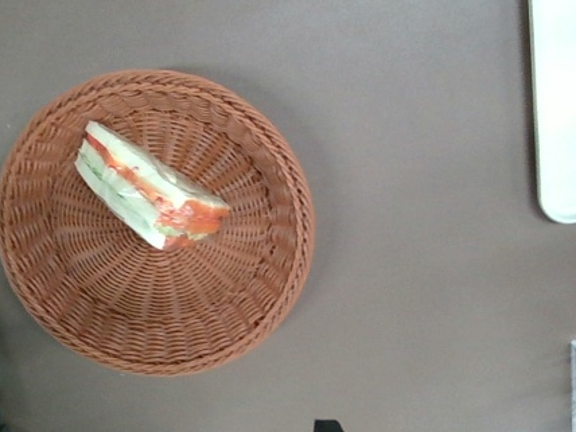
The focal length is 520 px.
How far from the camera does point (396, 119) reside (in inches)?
20.57

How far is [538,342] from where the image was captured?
60.0 cm

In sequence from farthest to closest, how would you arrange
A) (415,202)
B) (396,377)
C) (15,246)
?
1. (396,377)
2. (415,202)
3. (15,246)

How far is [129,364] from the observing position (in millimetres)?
491

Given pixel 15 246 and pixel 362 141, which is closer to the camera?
pixel 15 246

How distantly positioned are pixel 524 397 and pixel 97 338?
0.480 metres

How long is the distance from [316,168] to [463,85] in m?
0.160

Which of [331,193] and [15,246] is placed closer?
[15,246]

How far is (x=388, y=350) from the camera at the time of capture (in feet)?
1.914

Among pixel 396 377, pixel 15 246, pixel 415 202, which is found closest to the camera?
pixel 15 246

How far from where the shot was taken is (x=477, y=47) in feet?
1.690

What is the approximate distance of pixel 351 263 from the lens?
55.4 centimetres

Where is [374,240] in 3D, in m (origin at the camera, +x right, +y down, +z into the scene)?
(0.088, 0.025, 0.550)

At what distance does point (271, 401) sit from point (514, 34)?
449 mm

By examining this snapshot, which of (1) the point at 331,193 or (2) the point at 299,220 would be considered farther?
(1) the point at 331,193

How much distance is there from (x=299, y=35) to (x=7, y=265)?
13.52 inches

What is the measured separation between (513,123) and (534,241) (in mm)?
128

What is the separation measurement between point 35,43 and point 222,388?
40.2 cm

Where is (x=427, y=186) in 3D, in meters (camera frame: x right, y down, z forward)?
(0.139, -0.029, 0.542)

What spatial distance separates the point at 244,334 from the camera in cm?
50.2

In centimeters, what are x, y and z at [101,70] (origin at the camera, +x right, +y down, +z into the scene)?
(-17.5, -13.7, 47.9)

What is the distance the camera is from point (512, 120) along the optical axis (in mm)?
536

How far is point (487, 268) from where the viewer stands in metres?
0.572
